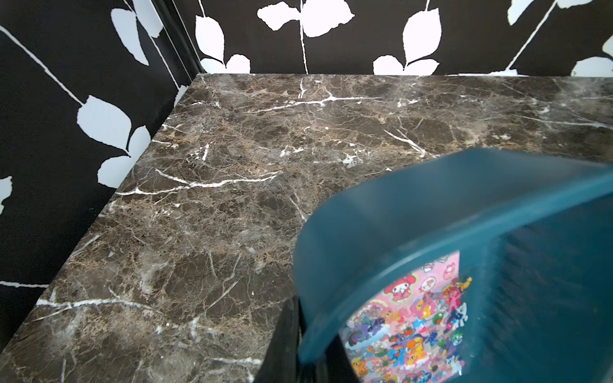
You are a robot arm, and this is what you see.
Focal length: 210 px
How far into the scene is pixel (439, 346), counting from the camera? Roughly 15.5 centimeters.
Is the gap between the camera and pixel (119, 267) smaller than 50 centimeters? Yep.
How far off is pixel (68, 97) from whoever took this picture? Roughly 32.2 centimeters.
